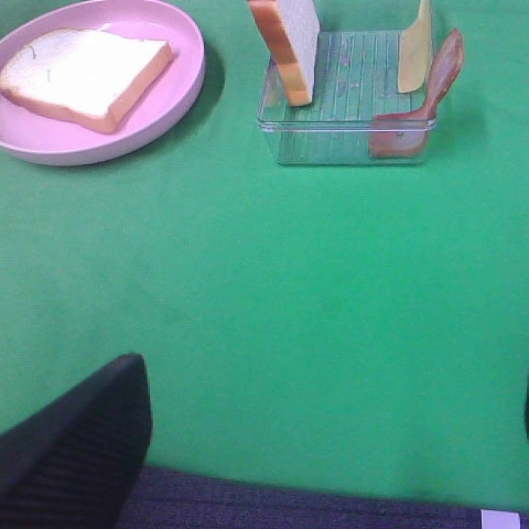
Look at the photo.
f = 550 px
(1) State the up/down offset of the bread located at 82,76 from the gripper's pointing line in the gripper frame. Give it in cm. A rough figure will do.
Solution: 4 centimetres up
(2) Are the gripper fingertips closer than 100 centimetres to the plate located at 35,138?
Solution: Yes
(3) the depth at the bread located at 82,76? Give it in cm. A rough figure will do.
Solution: 47 centimetres
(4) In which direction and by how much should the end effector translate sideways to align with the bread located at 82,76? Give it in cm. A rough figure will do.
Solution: 21 centimetres to the left
